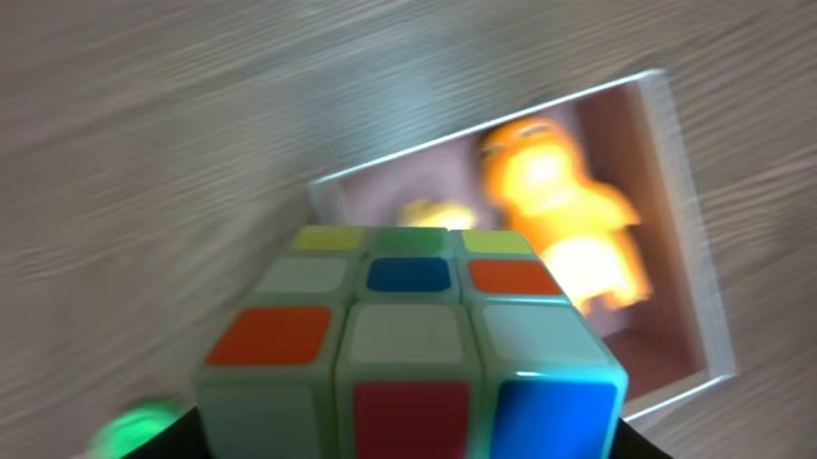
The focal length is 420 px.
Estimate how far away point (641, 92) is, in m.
0.24
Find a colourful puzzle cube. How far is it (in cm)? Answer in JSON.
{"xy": [406, 371], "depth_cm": 5.2}
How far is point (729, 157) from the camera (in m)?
0.34
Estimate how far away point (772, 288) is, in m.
0.36
